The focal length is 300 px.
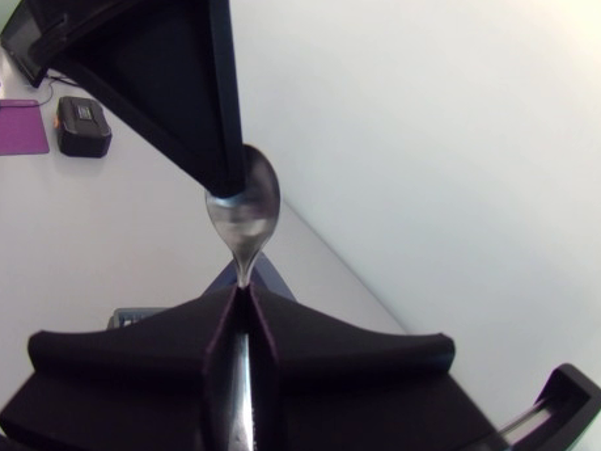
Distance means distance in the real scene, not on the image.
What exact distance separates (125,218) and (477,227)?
2.251 ft

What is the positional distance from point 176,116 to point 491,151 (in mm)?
665

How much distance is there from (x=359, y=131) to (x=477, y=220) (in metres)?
0.344

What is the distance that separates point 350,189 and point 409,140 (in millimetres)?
186

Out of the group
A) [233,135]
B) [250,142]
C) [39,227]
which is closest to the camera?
[233,135]

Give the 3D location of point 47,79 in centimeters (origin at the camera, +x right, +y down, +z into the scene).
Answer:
(-70.1, -42.3, 54.2)

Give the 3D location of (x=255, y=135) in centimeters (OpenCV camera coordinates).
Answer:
(-12.4, -25.9, 82.6)

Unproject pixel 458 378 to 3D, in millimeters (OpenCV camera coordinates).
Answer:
(419, 380, 607)

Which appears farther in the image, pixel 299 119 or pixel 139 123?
pixel 299 119

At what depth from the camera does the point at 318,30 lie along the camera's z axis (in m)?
0.685

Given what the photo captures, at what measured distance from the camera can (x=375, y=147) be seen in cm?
67.0

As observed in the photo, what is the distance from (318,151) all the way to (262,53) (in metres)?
0.359

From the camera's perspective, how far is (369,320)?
0.607m

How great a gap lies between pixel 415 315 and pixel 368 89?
54.5 cm

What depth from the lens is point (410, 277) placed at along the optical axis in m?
0.662

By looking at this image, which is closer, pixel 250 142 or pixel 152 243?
pixel 152 243

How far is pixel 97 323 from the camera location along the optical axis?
26.5 cm

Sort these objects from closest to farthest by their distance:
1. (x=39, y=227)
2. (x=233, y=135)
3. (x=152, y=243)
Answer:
(x=233, y=135), (x=39, y=227), (x=152, y=243)

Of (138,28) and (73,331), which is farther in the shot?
(73,331)

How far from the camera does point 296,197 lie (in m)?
0.787

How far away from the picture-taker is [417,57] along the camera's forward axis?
0.581 metres

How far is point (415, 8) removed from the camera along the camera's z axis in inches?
21.63

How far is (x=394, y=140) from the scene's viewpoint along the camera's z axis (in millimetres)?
645
